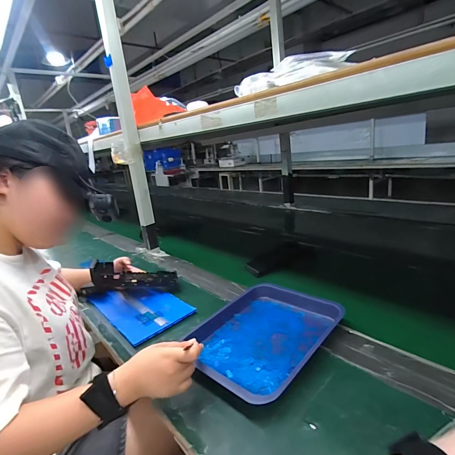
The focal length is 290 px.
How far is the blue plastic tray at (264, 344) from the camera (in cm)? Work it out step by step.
Opposite edges: (330, 300), (248, 403)
Physical span ≈ 24.8 cm
Span in pixels = √((330 - 248)² + (403 - 300)²) = 132 px
Depth = focal length × physical span / span in pixels = 290 × 24.8 / 132 = 54.5 cm
